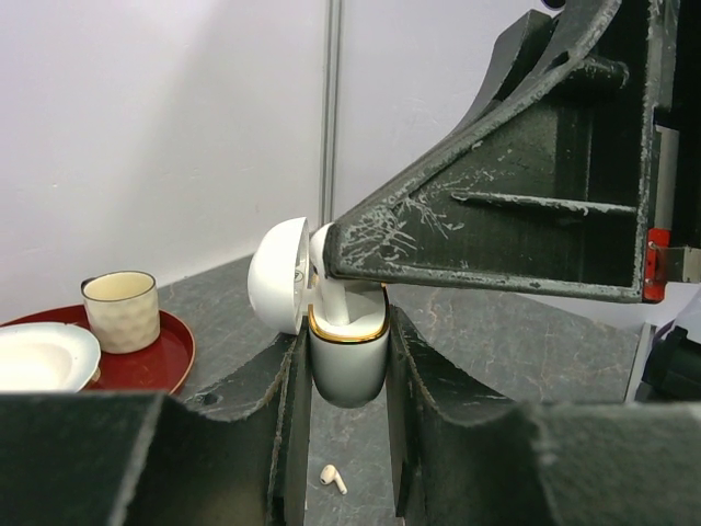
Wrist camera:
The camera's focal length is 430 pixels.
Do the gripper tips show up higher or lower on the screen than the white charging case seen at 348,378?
higher
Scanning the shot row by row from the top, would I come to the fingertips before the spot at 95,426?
yes
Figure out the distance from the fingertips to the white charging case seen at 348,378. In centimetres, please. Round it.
3 cm
